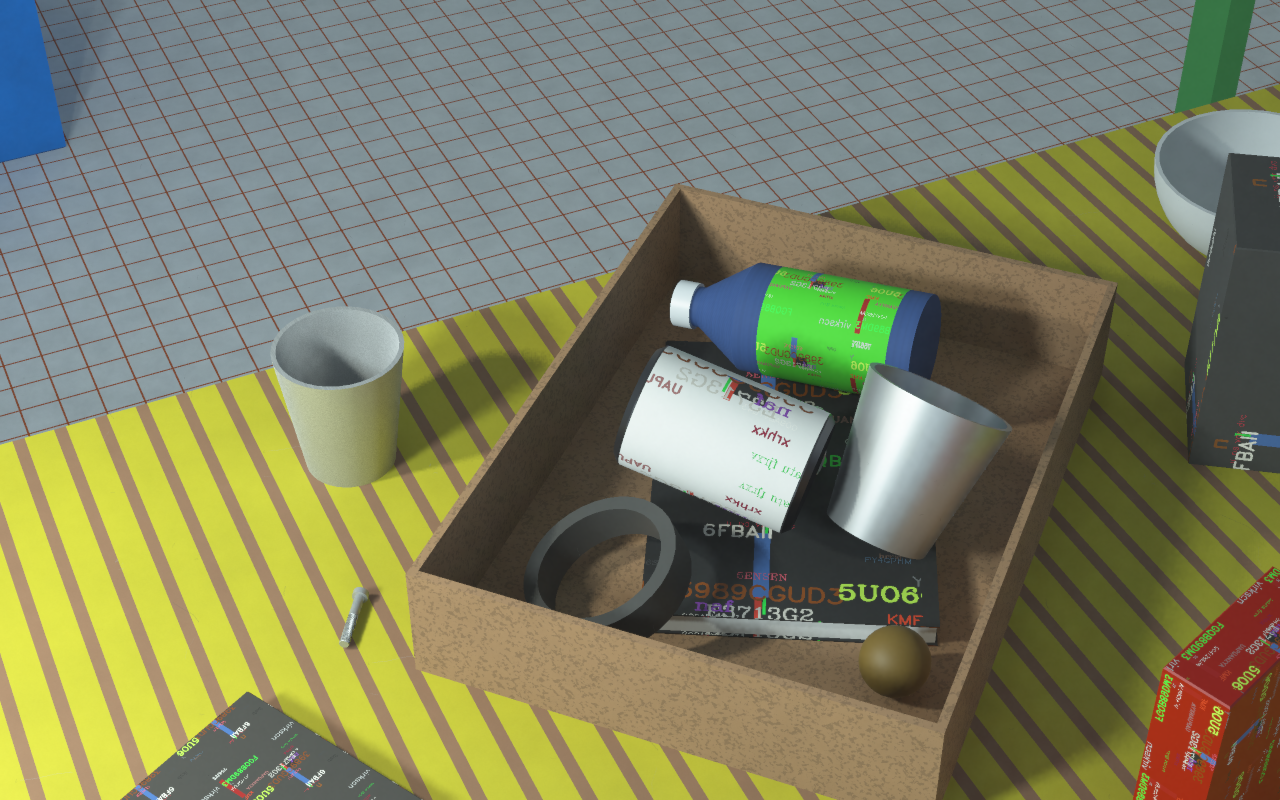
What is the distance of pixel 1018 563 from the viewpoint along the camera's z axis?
1.174 meters

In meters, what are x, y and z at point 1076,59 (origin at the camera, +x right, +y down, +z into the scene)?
(0.651, -0.508, 3.121)

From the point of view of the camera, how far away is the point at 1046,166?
1557 mm

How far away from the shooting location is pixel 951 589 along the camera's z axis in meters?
1.218

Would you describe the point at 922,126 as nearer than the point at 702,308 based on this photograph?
No

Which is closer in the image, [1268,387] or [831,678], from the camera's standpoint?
[831,678]

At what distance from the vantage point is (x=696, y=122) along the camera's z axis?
2995 millimetres

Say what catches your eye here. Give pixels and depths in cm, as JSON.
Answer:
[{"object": "cup", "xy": [910, 460], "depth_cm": 115.6}]

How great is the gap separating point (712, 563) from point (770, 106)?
1892 mm

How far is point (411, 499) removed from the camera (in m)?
1.284

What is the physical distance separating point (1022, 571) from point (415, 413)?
1.315ft

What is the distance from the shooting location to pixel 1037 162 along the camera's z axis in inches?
61.47

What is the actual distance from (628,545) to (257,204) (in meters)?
1.714

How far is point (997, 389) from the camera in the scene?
4.449 feet

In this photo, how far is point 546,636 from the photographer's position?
111.5 cm

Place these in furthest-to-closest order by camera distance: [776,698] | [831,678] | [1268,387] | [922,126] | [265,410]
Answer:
[922,126], [265,410], [1268,387], [831,678], [776,698]

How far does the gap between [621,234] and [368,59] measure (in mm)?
589

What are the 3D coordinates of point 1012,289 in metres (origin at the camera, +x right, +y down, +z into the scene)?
(0.240, -0.071, 1.351)
